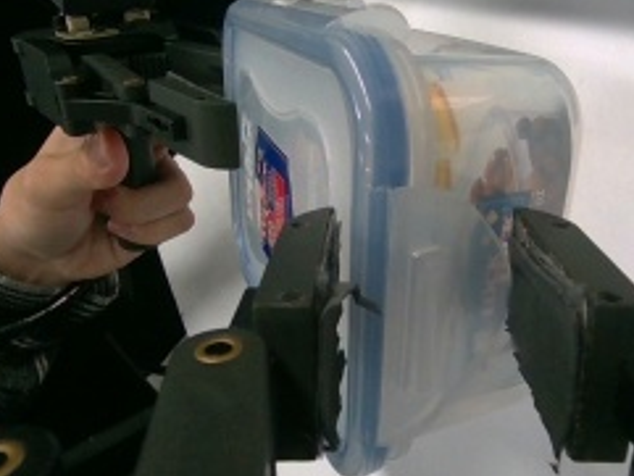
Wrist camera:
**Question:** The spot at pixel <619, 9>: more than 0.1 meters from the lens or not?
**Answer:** Yes.

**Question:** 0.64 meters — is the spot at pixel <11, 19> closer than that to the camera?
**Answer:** No.

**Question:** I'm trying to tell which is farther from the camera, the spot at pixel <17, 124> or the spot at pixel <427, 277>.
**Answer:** The spot at pixel <17, 124>.

